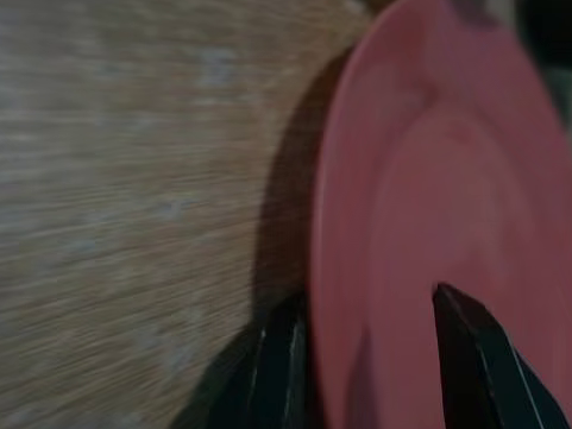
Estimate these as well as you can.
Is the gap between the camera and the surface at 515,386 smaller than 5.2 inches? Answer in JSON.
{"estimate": true}
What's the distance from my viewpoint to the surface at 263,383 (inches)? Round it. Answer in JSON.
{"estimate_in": 3}
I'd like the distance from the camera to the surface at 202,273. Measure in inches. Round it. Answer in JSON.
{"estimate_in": 4}
